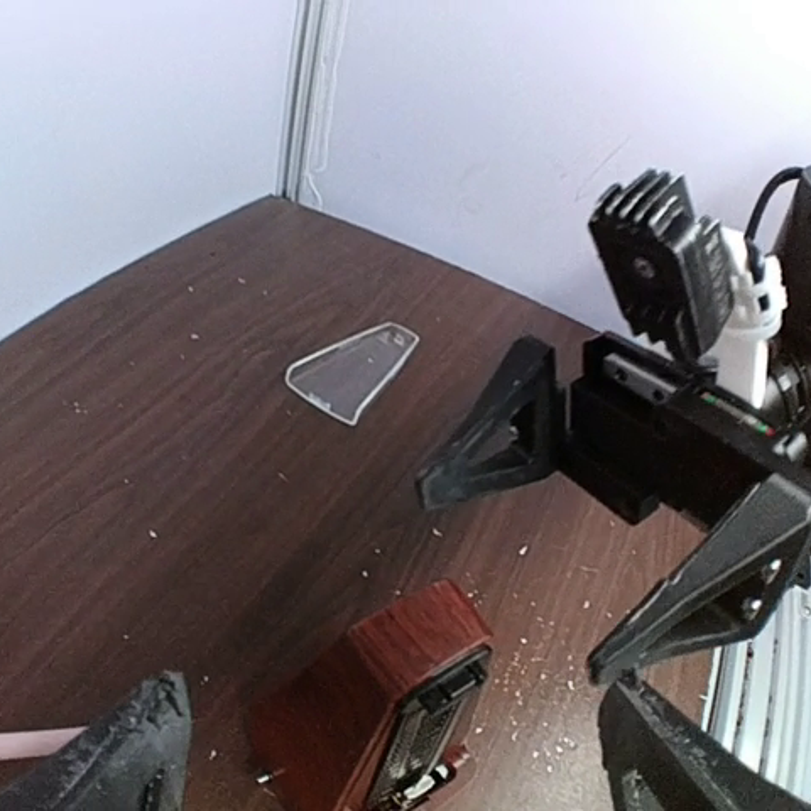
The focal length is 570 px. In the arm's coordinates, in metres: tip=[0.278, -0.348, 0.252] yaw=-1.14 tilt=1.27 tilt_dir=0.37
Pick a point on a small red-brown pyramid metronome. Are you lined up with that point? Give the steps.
Small red-brown pyramid metronome: at (364, 730)
Going straight down, the gripper lands: below the image
Offset right in the image ≈ 0.002 m
Offset up in the image ≈ 0.018 m
Image right, in the arm's axes = (cos(yaw), sin(yaw)) = (cos(-1.14), sin(-1.14)) = (0.418, -0.909)
Image up, in the arm's axes = (-sin(yaw), cos(yaw)) = (0.909, 0.418)
Move = offset right · image right + offset up · image up = 0.002 · (0.418, -0.909) + 0.018 · (0.909, 0.418) = (0.017, 0.006) m
Goal = tip + move = (0.278, -0.348) + (0.017, 0.006) = (0.295, -0.342) m
Length of the move = √(0.017² + 0.006²) = 0.018 m
Lined up (within 0.02 m)? 0.018 < 0.02, so yes
